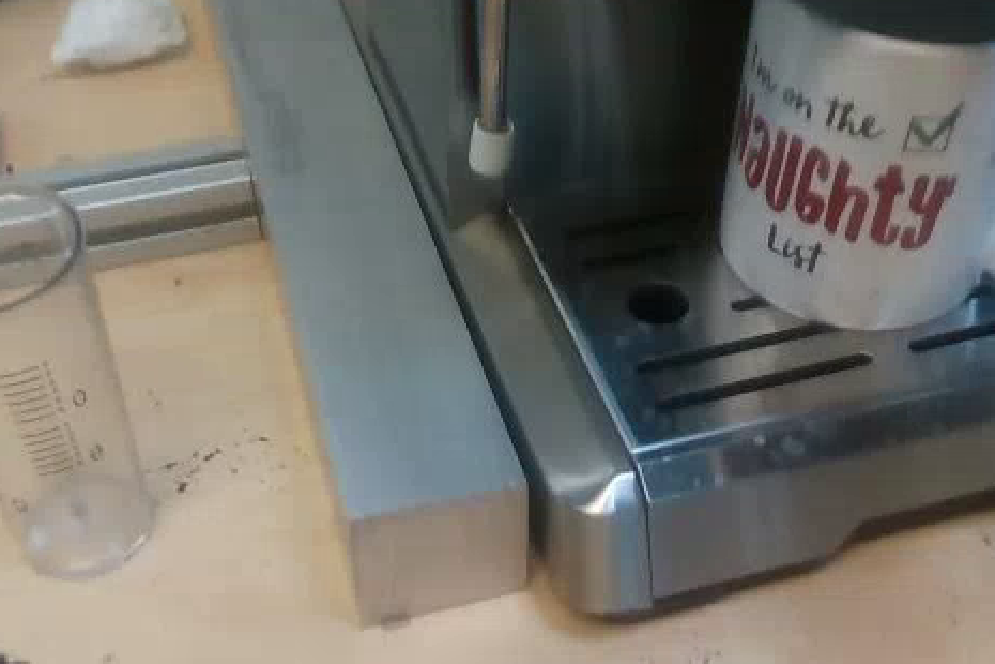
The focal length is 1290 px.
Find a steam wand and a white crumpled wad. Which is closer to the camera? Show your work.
Steam wand: pixel (491, 28), depth ≈ 36.9 cm
White crumpled wad: pixel (118, 20), depth ≈ 58.3 cm
Comparison: 36.9 < 58.3
Closer to the camera: steam wand
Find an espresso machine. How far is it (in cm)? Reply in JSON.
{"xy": [617, 7], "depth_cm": 38.0}
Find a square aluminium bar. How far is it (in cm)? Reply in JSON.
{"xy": [347, 264], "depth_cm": 41.6}
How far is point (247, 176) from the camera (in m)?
0.485
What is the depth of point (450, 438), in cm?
36.4
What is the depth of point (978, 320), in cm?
38.1
